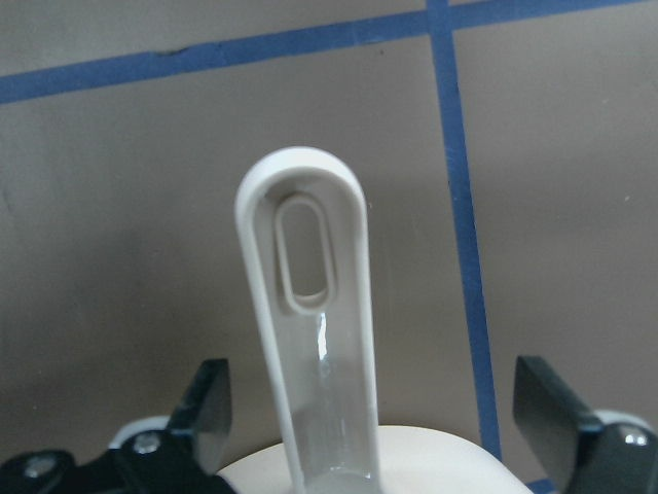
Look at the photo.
What is the depth value of the point at [444, 363]? -> Around 234 mm.
For this image, determine the depth of the point at [240, 328]. -> Around 217 mm.
Range to the point at [271, 461]? -> Around 217 mm.
Let me check the distance from the point at [444, 363] to the point at [204, 290]. -> Around 119 mm.
What depth does the camera see the point at [204, 290] at? -> Around 212 mm.
The point at [167, 99] — depth? -> Around 195 mm.
Range to the point at [118, 112]? -> Around 193 mm.
